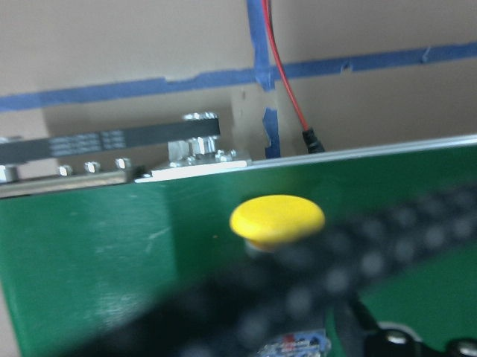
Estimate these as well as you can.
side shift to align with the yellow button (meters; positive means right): 0.001
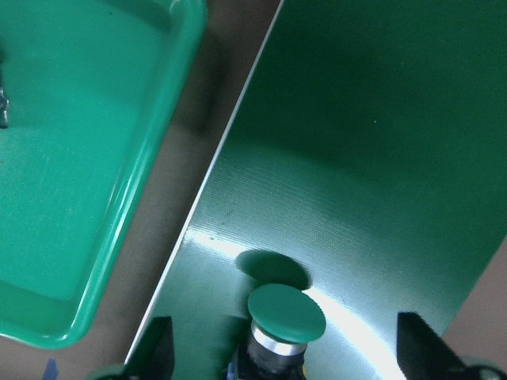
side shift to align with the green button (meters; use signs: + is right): 0.001
